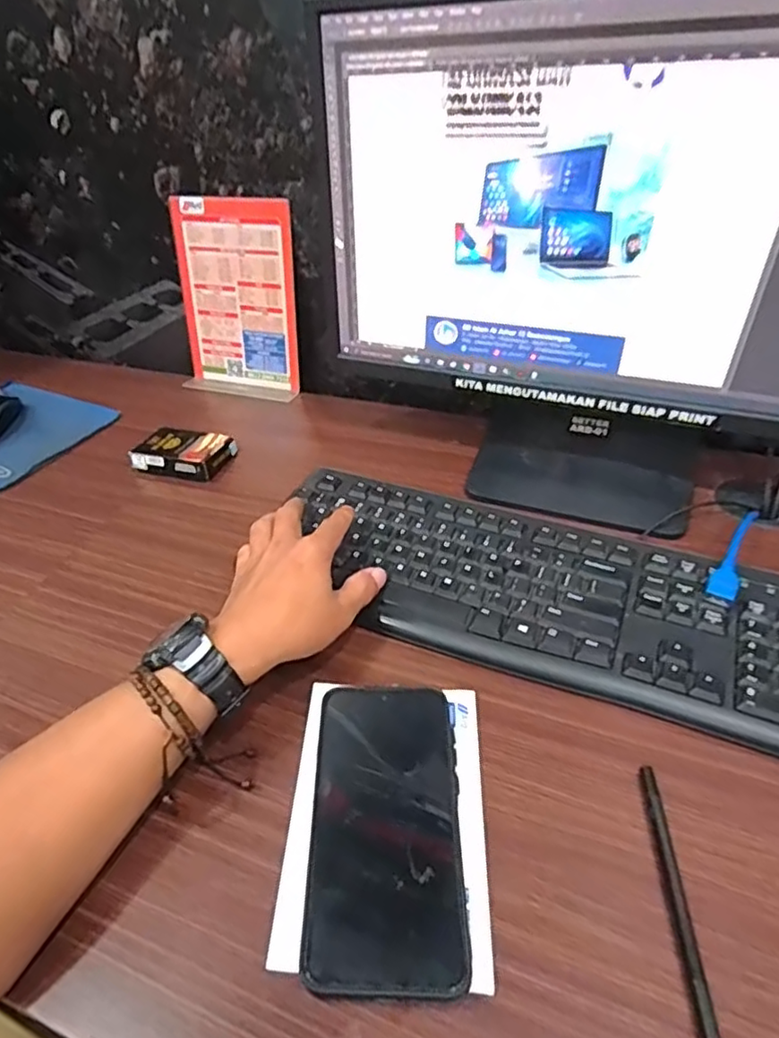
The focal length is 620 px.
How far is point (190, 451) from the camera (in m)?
0.631
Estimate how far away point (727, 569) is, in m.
0.448
